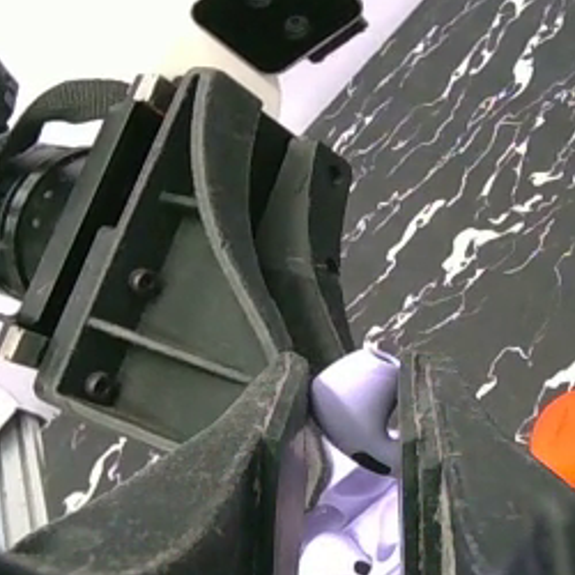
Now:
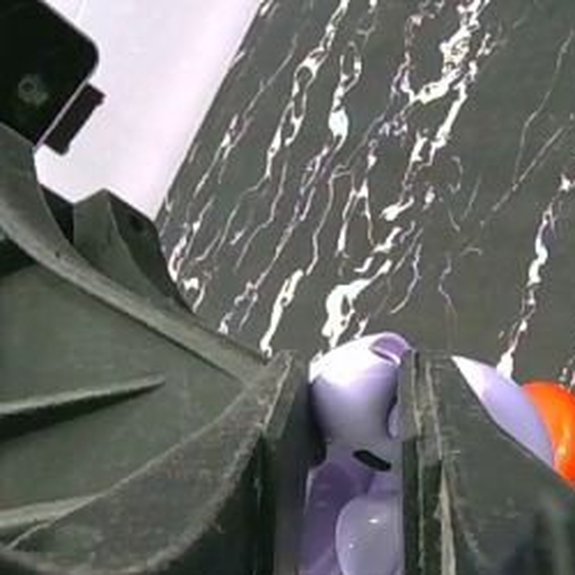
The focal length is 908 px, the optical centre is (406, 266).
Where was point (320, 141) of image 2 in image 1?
[501, 83]
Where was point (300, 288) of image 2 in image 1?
[437, 216]
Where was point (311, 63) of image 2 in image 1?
[519, 1]
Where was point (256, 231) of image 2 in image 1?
[417, 146]
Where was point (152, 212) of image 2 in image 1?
[335, 91]
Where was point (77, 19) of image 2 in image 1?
out of view
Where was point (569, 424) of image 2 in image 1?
out of view
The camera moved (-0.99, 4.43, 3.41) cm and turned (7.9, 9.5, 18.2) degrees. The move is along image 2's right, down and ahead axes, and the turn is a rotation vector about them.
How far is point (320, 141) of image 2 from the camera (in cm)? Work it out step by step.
Match in image 1: (501, 83)
Lens distortion: small
Without the rotation = (501, 83) rotated by (-7.9, -9.5, -18.2) degrees = (311, 212)
Disparity in y = 212 − 141 = 71 px
Pixels from centre = 212 − 266 = -54 px
Depth = (focal length × move down − pixels from centre × move ahead) / disparity = (908 × 4.43 − (-54) × 3.41) / 71 = (4022.44 − (-184.14)) / 71 = 4206.58 / 71 = 59.2 cm
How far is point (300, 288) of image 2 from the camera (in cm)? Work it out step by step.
Match in image 1: (437, 216)
Lens distortion: small
Without the rotation = (437, 216) rotated by (-7.9, -9.5, -18.2) degrees = (290, 356)
Disparity in y = 356 − 288 = 68 px
Pixels from centre = 356 − 266 = 90 px
Depth = (focal length × move down − pixels from centre × move ahead) / disparity = (908 × 4.43 − 90 × 3.41) / 68 = (4022.44 − 306.9) / 68 = 3715.54 / 68 = 54.6 cm
